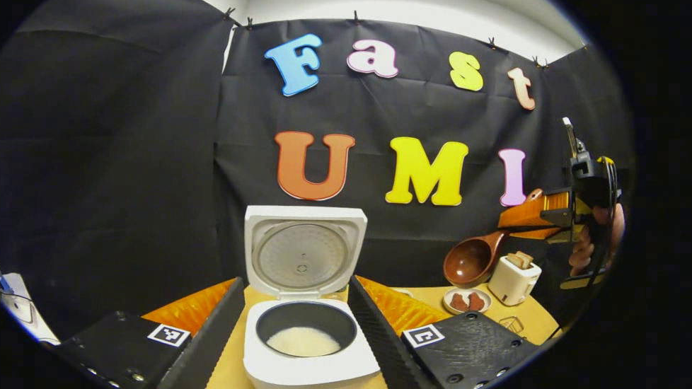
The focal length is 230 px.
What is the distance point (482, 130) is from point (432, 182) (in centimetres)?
35.0

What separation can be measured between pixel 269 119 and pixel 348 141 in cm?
33.4

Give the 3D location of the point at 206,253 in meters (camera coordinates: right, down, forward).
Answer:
(-0.557, 0.290, 0.772)

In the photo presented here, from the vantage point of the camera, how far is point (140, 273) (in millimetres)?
463

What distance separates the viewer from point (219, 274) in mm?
838

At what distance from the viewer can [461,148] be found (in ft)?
2.64

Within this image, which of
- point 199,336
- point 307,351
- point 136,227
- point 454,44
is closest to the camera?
point 199,336

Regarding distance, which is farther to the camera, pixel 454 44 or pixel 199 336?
pixel 454 44

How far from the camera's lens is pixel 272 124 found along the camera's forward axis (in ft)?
2.71

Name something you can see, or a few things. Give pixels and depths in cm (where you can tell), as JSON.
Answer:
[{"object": "rice cooker", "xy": [310, 349], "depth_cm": 37.5}, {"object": "wooden spoon", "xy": [477, 259]}, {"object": "white toaster", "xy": [514, 279]}, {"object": "small plate", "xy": [465, 297], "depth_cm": 62.9}]

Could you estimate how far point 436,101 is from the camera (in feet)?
2.57

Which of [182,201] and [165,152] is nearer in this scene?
[165,152]

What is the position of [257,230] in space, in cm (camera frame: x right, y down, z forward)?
(-15.3, 7.4, 37.1)

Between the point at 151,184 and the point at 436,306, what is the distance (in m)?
1.02

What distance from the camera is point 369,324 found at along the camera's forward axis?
107mm

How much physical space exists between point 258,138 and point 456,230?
0.91 m

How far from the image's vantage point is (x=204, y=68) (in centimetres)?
63.8

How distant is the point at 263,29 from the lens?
750 mm
